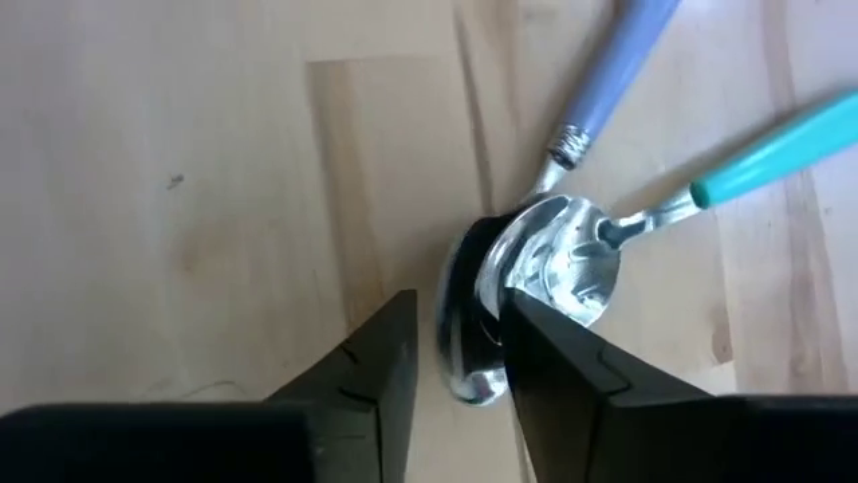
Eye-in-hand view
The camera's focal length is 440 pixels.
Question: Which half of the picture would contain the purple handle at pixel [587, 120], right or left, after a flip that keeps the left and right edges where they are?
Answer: right

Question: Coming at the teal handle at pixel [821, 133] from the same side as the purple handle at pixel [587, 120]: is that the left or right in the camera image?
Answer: left

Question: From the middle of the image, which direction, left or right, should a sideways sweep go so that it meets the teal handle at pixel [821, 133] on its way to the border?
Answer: right

